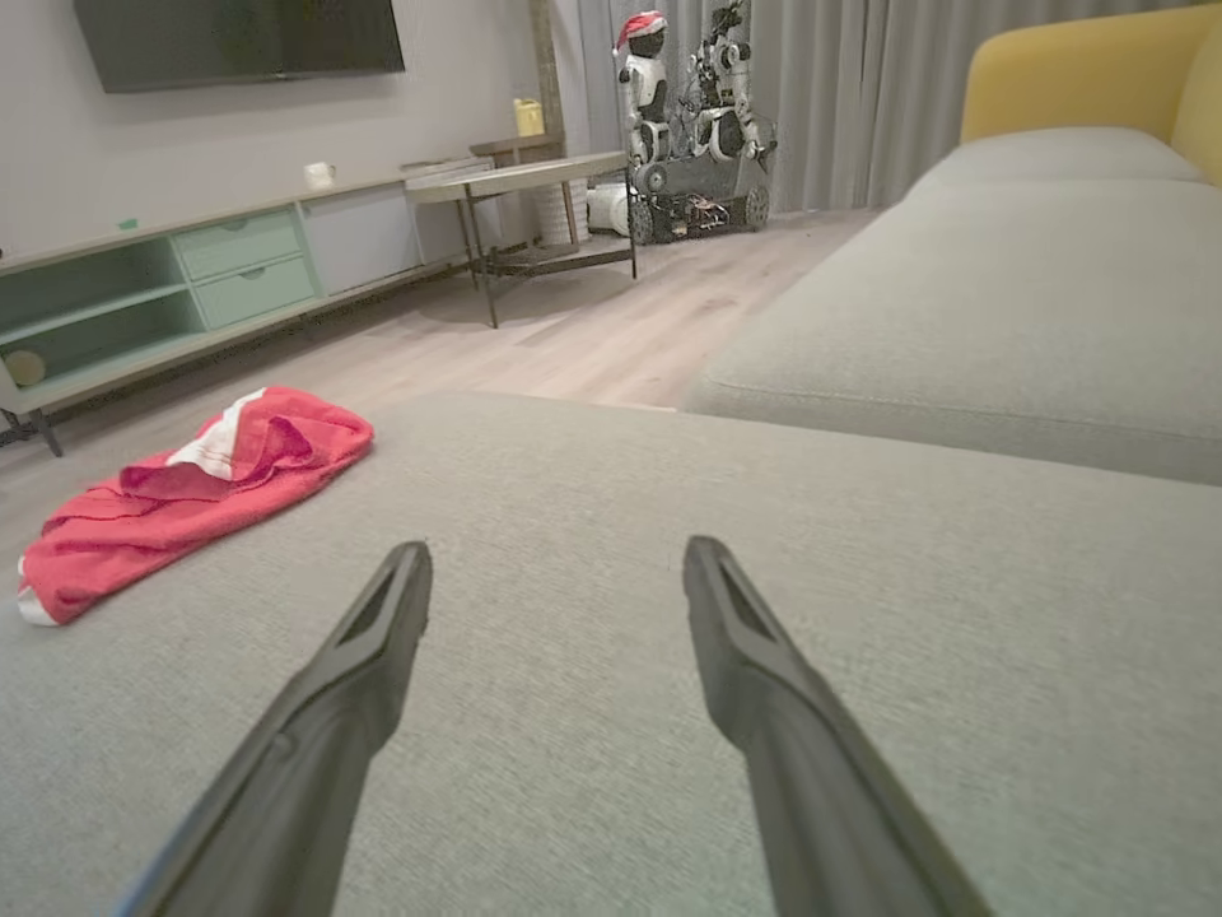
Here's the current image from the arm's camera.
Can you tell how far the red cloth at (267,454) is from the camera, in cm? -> 42.5
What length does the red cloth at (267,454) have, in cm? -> 22.0
